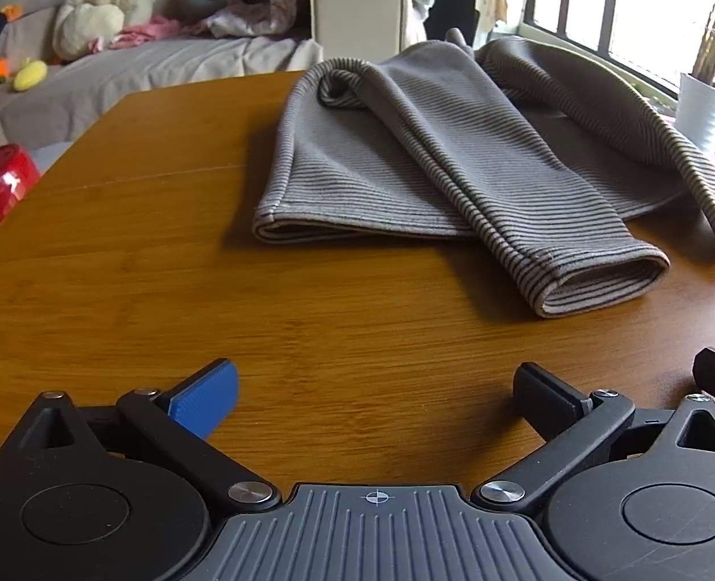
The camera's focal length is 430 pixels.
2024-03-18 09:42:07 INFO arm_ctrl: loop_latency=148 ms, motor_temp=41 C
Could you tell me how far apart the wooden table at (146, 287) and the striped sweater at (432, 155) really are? 7.2 inches
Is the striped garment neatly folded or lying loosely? It is lying loosely, with part of it draped across itself.
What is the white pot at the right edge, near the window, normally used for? It is normally used for holding a plant or stems.
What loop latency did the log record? The log recorded a loop latency of 148 ms.
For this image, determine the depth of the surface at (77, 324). 7.0 inches
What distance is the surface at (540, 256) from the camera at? 7.0 inches
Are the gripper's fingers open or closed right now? They are open.
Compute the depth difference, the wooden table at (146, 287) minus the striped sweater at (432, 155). -2.2 inches
